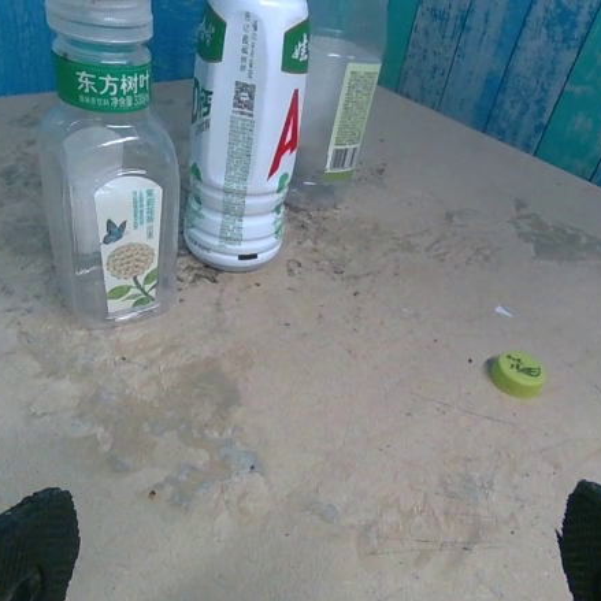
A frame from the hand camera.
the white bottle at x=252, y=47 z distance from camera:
10.5 inches
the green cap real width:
1.2 inches
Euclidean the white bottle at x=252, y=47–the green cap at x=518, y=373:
9.0 inches
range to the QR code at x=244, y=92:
11.0 inches
